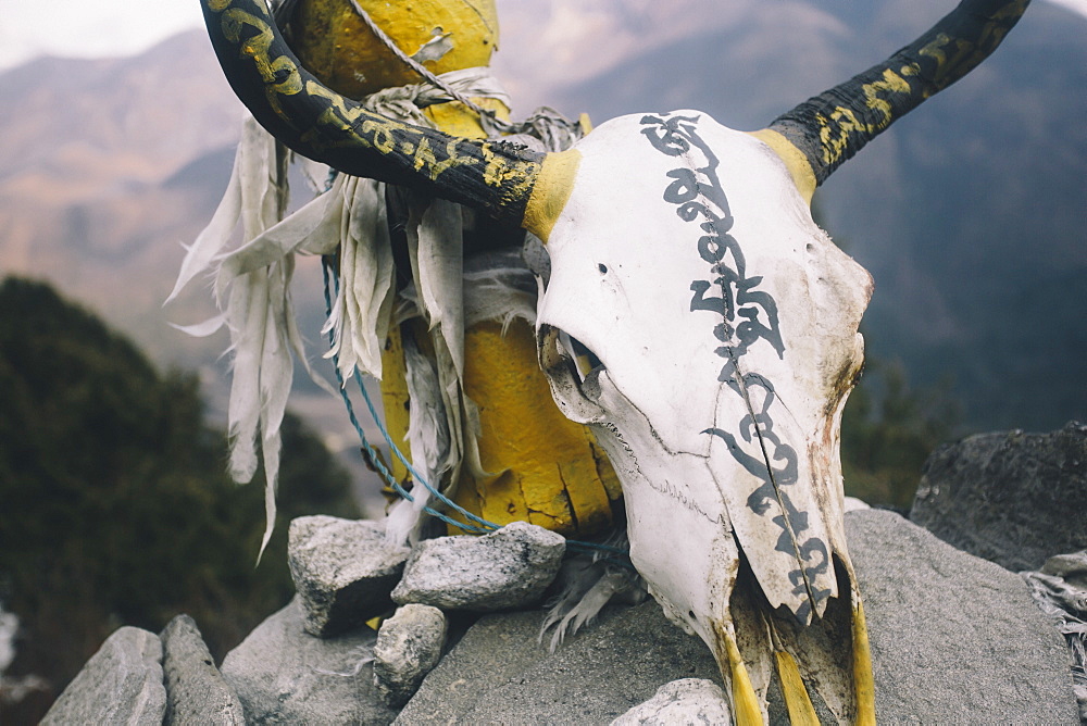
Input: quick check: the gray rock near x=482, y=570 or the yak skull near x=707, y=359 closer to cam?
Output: yak skull
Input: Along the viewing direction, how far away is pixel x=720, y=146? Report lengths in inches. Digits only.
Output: 33.3
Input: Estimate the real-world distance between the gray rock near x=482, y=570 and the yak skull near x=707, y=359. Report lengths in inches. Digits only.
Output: 10.1
